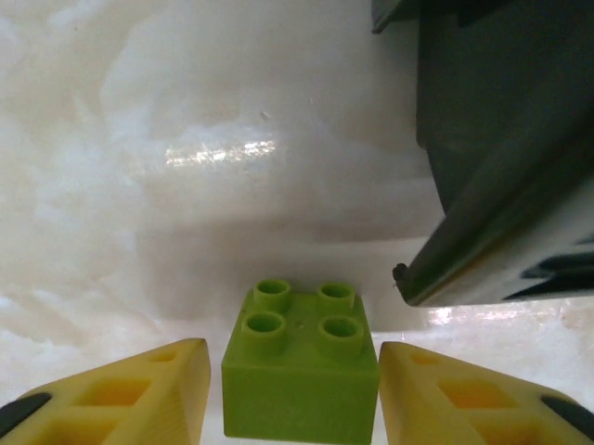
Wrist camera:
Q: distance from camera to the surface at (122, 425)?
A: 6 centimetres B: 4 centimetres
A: A: 6 centimetres
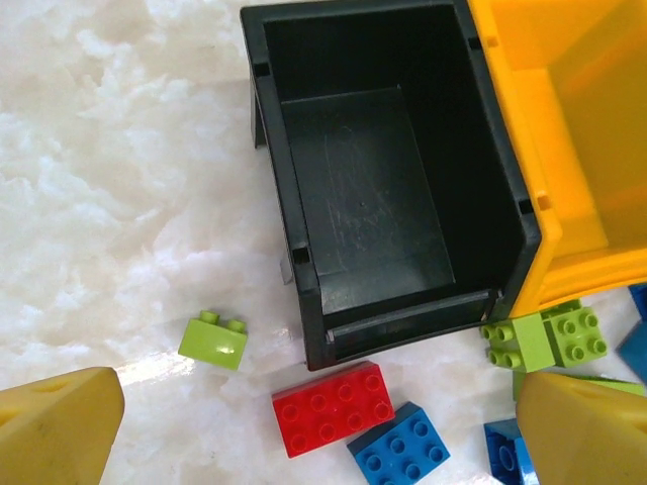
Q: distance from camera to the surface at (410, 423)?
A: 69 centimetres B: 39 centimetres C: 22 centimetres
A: C: 22 centimetres
